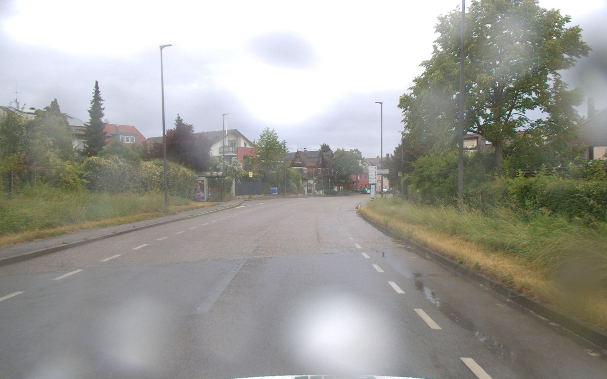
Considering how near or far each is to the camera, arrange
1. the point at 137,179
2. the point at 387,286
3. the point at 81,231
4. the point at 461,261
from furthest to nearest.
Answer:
the point at 137,179
the point at 81,231
the point at 461,261
the point at 387,286

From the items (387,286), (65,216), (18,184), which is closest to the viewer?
(387,286)

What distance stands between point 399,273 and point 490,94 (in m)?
19.0

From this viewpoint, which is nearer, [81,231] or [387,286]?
[387,286]

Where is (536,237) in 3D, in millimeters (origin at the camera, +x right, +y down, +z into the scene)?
(3654, 774, 8187)

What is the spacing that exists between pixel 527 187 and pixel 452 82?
26.3 feet

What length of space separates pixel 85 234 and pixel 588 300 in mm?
13323

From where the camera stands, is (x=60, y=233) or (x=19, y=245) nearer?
(x=19, y=245)

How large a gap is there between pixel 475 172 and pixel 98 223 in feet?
60.8

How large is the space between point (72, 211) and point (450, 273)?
14.4m

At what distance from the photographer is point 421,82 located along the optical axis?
26.4 meters

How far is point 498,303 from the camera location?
23.0ft

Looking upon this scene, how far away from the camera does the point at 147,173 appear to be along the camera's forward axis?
32.3 metres

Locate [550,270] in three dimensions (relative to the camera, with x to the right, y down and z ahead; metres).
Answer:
(3.41, 1.13, 7.19)

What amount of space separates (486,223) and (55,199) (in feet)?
48.1

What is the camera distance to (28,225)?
15.1 m

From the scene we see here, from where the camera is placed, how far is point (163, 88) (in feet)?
86.1

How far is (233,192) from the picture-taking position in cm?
5813

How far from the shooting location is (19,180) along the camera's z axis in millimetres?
21847

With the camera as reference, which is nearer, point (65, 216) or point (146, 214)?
point (65, 216)

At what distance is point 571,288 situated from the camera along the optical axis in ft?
21.4

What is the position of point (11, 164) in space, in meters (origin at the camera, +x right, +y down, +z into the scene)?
(-12.93, -0.90, 22.21)

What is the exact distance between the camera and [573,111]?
27.2 metres
